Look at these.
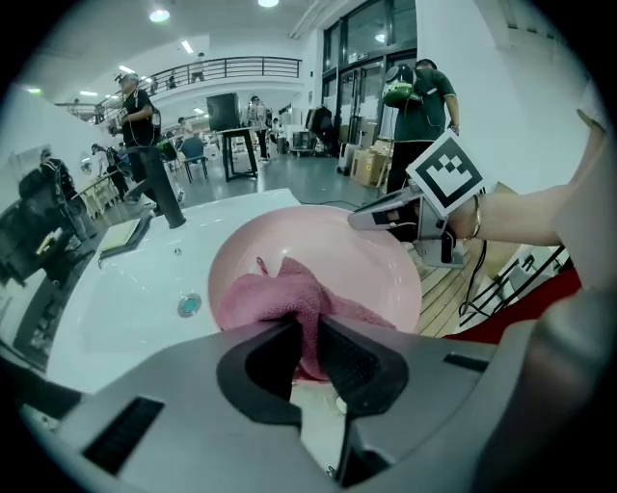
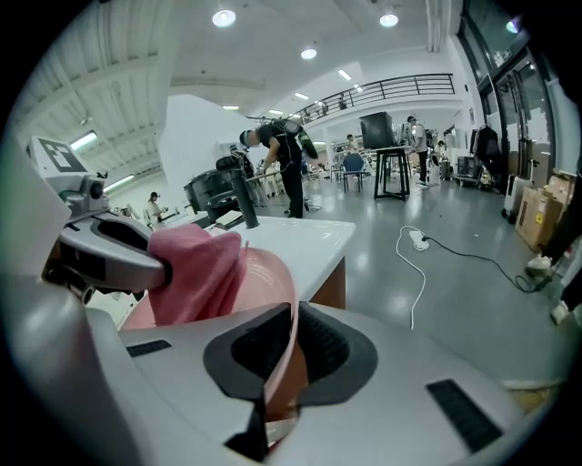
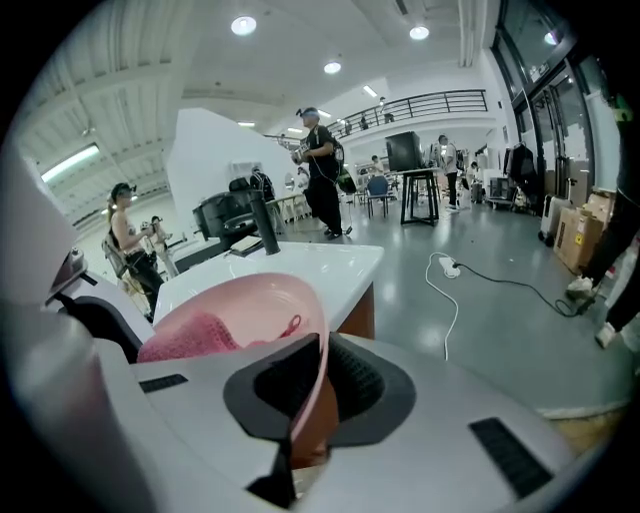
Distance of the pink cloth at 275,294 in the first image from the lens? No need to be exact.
roughly 10 cm
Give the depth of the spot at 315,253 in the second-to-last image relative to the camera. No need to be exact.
roughly 24 cm
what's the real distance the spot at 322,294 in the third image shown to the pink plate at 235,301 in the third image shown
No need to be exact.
roughly 13 cm
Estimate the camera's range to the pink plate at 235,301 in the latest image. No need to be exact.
roughly 20 cm
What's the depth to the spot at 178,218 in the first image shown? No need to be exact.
roughly 27 cm
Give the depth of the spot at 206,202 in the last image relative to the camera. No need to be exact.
roughly 196 cm
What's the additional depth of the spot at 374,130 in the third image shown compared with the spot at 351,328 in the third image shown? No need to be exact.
roughly 365 cm
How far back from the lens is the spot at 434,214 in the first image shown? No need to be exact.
roughly 13 cm
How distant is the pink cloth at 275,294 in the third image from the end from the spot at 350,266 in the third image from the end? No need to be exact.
roughly 16 cm
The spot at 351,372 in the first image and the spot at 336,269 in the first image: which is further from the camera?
the spot at 336,269 in the first image
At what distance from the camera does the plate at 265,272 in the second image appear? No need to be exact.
roughly 17 cm
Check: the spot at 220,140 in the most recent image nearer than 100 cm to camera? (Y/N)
N
